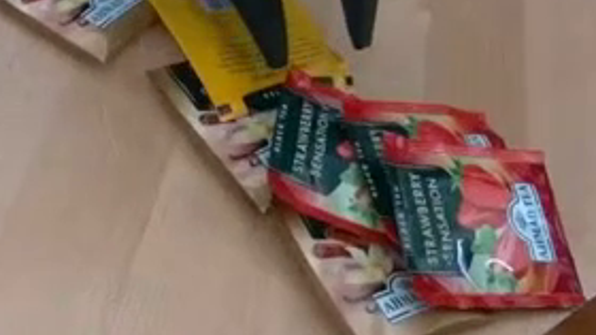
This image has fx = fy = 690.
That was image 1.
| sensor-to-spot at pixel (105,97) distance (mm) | 269 |
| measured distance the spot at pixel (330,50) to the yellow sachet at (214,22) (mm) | 53 |
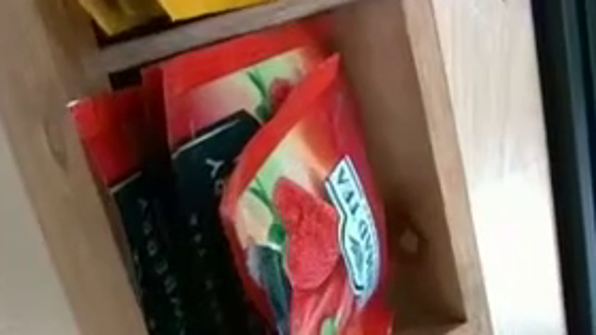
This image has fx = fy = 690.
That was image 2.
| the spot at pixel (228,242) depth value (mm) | 105 |
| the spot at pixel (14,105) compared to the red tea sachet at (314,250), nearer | red tea sachet at (314,250) |
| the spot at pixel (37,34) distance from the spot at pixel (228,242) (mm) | 74 |
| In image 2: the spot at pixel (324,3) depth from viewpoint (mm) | 130 |
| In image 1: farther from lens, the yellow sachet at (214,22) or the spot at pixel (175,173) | yellow sachet at (214,22) |
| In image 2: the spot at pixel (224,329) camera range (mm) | 105 |
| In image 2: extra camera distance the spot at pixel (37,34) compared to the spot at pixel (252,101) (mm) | 28 |
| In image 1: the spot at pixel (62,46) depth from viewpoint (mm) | 280 |
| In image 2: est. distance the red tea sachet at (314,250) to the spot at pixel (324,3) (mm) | 45 |
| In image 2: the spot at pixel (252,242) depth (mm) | 109 |
